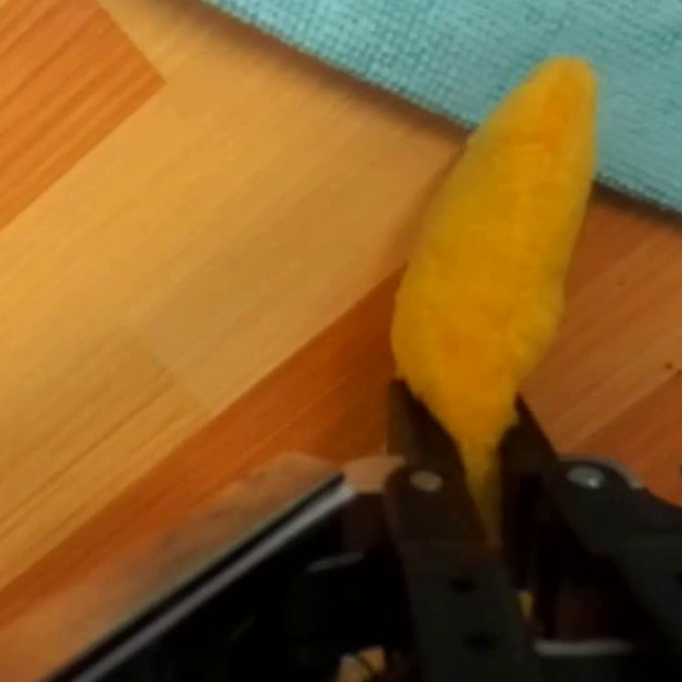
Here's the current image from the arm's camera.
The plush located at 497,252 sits 15 centimeters from the camera.
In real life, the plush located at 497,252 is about 7 centimeters long.
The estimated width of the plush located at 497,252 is 3 centimeters.
